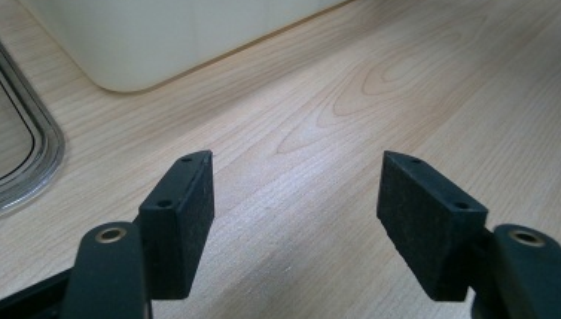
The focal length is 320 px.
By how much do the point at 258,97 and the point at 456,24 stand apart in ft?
0.644

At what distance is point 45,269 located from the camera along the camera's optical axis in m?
0.119

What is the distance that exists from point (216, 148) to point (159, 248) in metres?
0.099

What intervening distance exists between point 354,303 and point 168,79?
15.9 centimetres

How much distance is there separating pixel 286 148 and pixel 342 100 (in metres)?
0.054

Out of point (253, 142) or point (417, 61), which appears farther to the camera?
point (417, 61)

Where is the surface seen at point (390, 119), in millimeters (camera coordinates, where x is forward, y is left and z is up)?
(191, -64, 23)

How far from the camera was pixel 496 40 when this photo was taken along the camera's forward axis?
26.4cm

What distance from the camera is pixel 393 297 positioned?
0.126m

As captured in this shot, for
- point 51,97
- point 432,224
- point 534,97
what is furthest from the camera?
point 534,97

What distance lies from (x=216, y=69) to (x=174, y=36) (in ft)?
0.127

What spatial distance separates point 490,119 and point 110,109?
0.223m

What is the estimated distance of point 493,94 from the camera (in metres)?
0.217

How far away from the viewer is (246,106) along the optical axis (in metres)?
0.187

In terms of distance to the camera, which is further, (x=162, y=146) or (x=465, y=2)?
(x=465, y=2)

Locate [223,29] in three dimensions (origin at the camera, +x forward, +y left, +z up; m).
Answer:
(0.195, 0.035, 0.080)

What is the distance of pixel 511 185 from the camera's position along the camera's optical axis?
16.8 centimetres

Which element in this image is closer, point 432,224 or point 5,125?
point 432,224

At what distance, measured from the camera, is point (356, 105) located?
0.197 meters

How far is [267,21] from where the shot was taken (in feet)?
0.718

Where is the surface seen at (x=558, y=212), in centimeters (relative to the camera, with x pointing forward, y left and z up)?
(16.0, -13.4, -2.5)

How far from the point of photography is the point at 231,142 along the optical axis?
0.168 m

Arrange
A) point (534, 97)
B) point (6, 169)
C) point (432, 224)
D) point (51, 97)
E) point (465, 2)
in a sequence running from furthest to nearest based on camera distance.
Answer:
1. point (465, 2)
2. point (534, 97)
3. point (51, 97)
4. point (6, 169)
5. point (432, 224)
